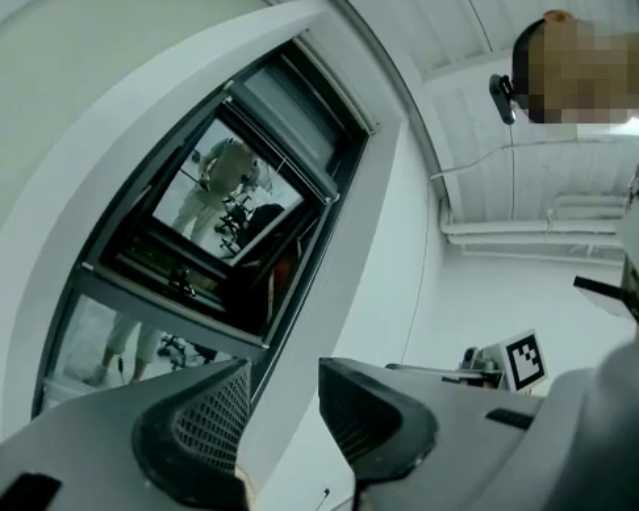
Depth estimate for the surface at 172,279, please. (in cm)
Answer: 80.0 cm.
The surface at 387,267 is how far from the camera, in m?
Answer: 0.923 m.
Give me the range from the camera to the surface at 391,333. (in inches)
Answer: 39.8 in.
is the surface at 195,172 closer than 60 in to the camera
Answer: Yes.
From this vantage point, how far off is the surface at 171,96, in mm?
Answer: 285 mm.
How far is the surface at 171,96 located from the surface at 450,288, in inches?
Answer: 93.9 in.
